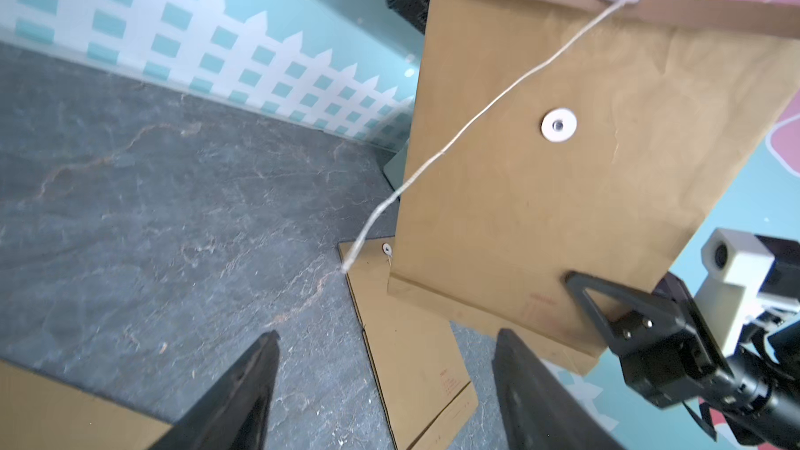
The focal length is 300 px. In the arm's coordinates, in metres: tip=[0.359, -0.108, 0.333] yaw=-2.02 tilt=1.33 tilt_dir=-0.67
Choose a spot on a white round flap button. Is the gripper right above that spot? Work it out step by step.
White round flap button: pixel (561, 121)
Going straight down, the gripper lands at: (148, 442)
Offset right in the image ≈ 0.119 m
Offset up in the image ≈ 0.157 m
Image right, in the arm's axes = (cos(yaw), sin(yaw)) = (cos(-2.02), sin(-2.02)) = (-0.434, -0.901)
Image up, in the arm's axes = (-sin(yaw), cos(yaw)) = (0.901, -0.434)
Move = offset right × image right + offset up × image up = 0.119 × (-0.434, -0.901) + 0.157 × (0.901, -0.434) = (0.090, -0.175) m
Goal = tip + move = (0.359, -0.108) + (0.090, -0.175) = (0.449, -0.283) m
Distance to move = √(0.090² + (-0.175)²) = 0.197 m
Lined up (within 0.02 m)? 0.197 ≥ 0.02, so no
